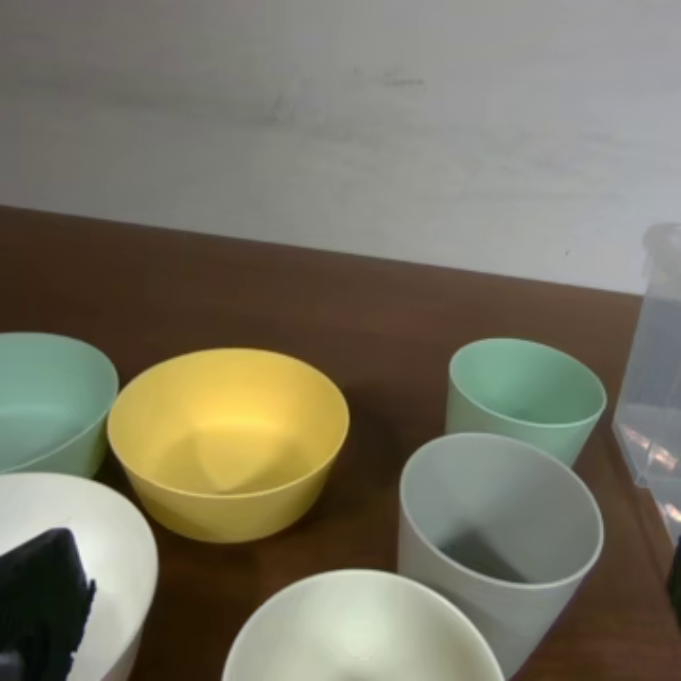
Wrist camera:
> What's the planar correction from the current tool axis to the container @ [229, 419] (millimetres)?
94mm to the left, 132mm down.
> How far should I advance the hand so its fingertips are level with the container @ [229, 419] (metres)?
About 0.240m.
